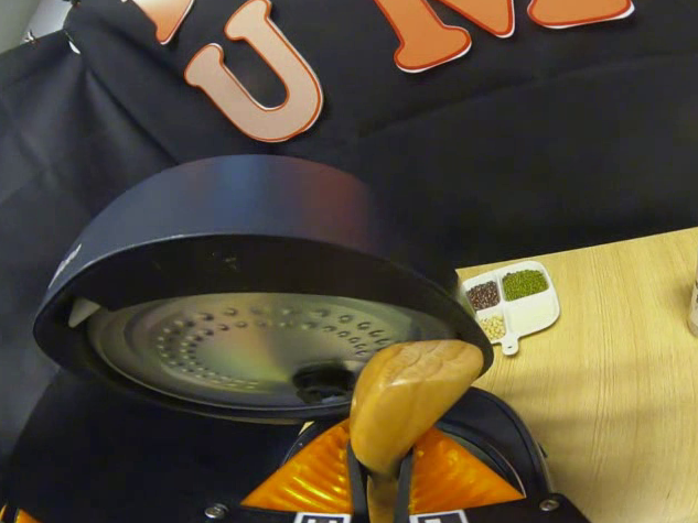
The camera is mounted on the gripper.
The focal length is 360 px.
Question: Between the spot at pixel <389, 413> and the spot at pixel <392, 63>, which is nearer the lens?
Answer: spot at pixel <389, 413>

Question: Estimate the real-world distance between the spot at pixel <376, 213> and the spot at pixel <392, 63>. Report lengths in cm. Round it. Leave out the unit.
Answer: 45

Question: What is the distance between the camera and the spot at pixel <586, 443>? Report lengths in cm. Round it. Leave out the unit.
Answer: 25

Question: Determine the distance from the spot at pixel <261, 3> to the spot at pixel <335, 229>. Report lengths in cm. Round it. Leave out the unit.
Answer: 58

